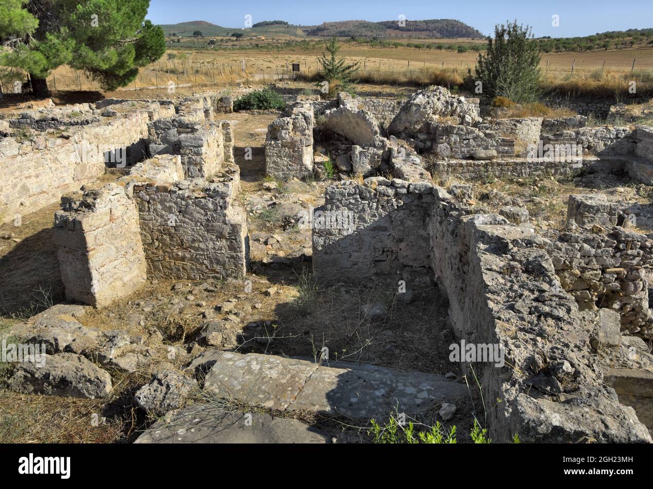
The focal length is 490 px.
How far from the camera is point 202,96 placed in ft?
66.8

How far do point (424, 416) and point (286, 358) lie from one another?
5.04 feet

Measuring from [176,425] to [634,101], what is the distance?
24.3m

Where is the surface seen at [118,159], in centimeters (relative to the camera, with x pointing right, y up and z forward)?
(-547, 224, 1281)

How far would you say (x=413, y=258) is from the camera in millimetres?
6873

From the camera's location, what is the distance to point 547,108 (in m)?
17.4

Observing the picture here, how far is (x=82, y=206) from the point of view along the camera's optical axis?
6.03 m

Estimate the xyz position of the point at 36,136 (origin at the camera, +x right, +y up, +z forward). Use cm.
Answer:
(-655, 244, 1104)

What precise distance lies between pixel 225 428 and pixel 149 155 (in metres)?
10.7

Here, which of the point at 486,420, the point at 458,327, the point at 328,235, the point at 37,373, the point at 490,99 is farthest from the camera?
the point at 490,99

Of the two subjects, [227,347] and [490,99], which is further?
[490,99]

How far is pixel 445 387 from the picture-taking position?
4.06 meters

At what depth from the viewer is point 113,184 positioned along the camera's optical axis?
21.1ft

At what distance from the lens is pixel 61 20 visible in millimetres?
21559

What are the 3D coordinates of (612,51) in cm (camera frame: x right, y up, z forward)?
(2309, 1555, 3947)

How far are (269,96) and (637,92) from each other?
16574 millimetres

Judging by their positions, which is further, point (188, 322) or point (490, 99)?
point (490, 99)

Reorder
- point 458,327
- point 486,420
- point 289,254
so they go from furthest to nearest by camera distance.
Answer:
1. point 289,254
2. point 458,327
3. point 486,420

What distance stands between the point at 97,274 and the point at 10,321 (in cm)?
110

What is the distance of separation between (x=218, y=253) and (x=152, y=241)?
0.95 metres

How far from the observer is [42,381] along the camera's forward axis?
430 centimetres

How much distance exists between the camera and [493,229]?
4925 millimetres

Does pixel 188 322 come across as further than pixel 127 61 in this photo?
No
